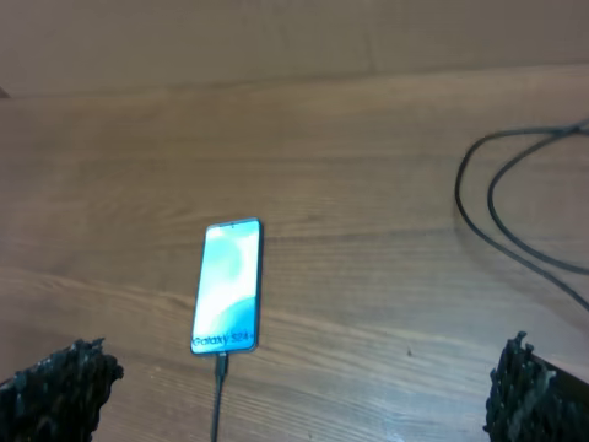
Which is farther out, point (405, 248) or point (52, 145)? point (52, 145)
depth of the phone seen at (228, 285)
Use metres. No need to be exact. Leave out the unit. 0.45
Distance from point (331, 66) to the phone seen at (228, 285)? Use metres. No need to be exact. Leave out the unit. 0.37
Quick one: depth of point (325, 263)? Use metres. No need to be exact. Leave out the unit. 0.44
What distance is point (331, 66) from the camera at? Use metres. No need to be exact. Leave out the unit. 0.60
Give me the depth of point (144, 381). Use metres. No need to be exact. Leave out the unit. 0.43
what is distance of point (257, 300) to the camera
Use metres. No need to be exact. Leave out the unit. 0.43
